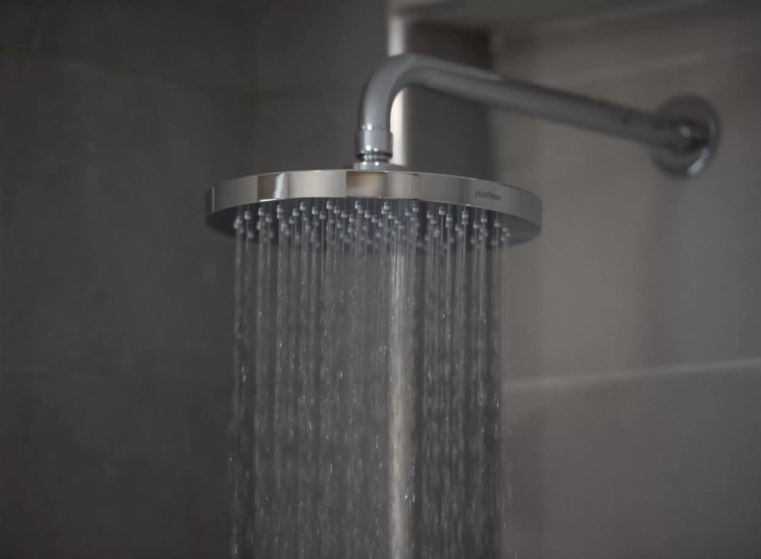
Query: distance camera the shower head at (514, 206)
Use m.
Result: about 0.881 m
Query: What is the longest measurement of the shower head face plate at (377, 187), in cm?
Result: about 19.9 cm
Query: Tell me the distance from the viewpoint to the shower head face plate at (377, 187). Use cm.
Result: about 83.9 cm
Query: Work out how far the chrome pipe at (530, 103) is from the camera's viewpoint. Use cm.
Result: about 98.5 cm
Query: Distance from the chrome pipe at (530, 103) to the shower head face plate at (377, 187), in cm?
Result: about 19.3 cm
